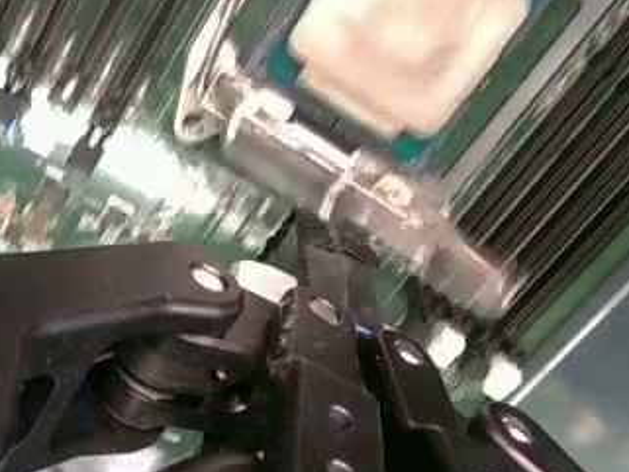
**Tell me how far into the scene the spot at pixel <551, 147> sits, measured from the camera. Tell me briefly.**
20.1 cm from the camera.

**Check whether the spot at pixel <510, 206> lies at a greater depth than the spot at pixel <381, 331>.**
yep

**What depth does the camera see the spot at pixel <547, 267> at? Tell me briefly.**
Somewhere near 21.7 cm.

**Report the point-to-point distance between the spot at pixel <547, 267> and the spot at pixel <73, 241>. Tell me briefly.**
It comes to 12.8 cm.

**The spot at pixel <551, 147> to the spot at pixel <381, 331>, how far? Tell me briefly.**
Around 9.3 cm.

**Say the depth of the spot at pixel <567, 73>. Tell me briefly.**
19.3 cm.

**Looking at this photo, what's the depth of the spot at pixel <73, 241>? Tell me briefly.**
20.3 cm from the camera.

